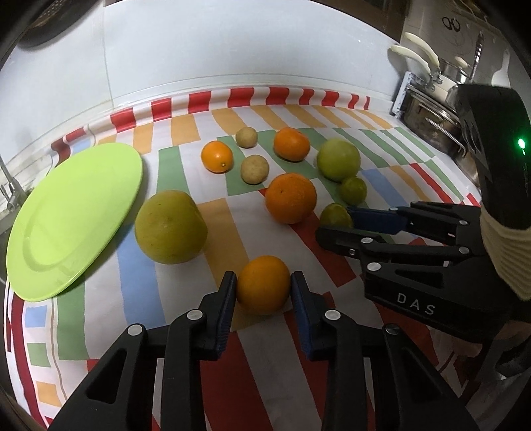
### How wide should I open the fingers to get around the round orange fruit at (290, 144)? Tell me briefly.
Looks like 4.1 cm.

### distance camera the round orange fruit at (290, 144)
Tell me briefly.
Depth: 20.7 cm.

